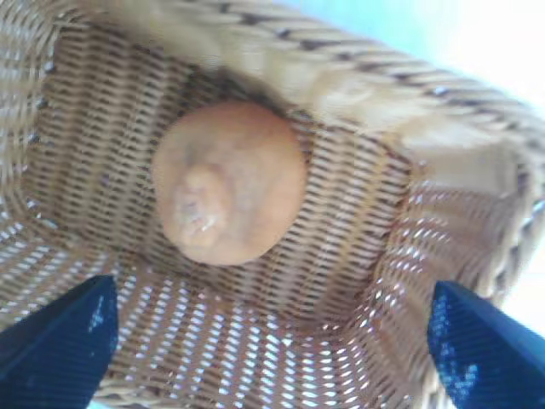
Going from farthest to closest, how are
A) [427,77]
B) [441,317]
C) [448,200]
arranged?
[448,200] > [427,77] > [441,317]

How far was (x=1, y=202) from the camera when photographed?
0.262 m

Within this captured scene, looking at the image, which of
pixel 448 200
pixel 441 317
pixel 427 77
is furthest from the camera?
pixel 448 200

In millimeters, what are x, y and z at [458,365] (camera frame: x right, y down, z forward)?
(44, 41, 107)

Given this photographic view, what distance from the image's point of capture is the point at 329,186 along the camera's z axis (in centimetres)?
25.2

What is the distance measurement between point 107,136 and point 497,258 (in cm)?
21.1

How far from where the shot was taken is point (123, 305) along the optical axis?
0.812ft

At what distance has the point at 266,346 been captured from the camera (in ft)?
0.850

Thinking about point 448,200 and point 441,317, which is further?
point 448,200

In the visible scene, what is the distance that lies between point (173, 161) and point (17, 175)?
4.96 inches

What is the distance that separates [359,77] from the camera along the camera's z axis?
16.4 centimetres

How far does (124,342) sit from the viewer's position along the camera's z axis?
229 millimetres

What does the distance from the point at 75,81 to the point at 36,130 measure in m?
0.038

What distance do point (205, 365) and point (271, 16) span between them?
17.6cm

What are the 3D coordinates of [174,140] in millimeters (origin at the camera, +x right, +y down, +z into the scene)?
(-46, -25, 202)

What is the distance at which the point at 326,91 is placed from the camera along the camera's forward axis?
19.5 cm

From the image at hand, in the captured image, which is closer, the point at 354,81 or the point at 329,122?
the point at 354,81

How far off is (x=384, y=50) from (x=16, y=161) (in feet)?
0.721

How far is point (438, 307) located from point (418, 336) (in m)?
0.103

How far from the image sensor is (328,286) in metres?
0.266

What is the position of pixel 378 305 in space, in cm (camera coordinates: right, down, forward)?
(6.1, 6.5, 25.8)

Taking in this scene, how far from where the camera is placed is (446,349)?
4.43 inches

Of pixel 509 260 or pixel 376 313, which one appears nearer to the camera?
pixel 509 260
